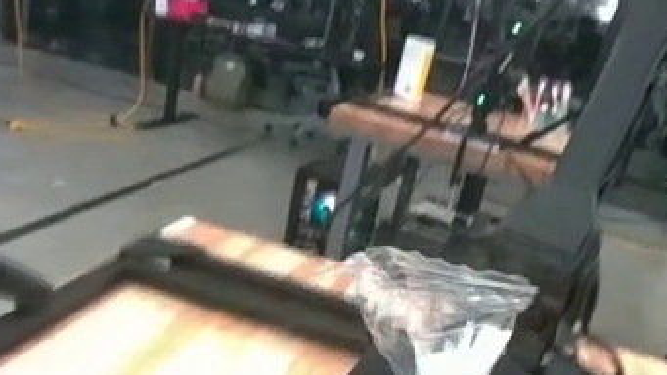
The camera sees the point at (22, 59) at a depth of 504.7 centimetres.
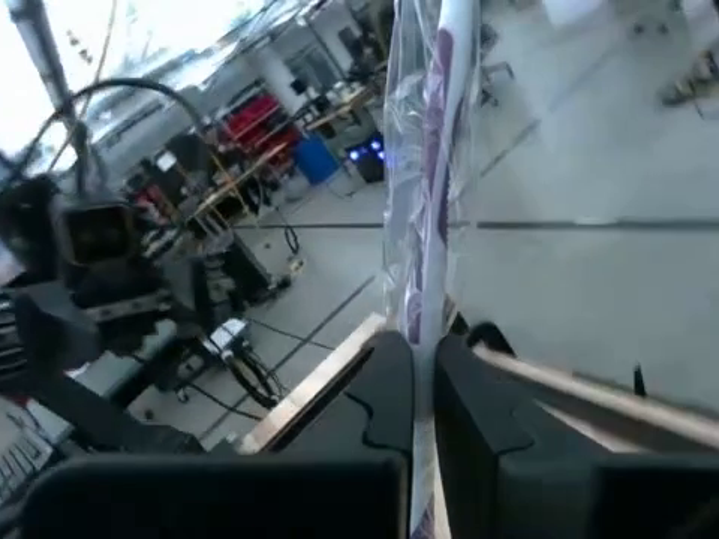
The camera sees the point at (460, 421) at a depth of 7.1 centimetres.
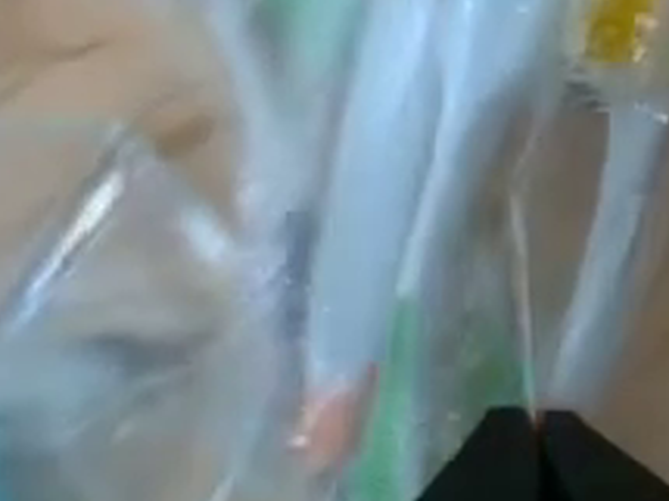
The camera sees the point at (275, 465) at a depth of 15.9 centimetres.
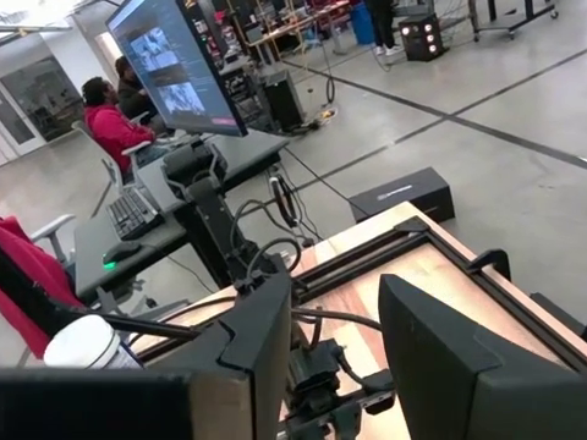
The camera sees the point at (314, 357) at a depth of 40.7 centimetres.
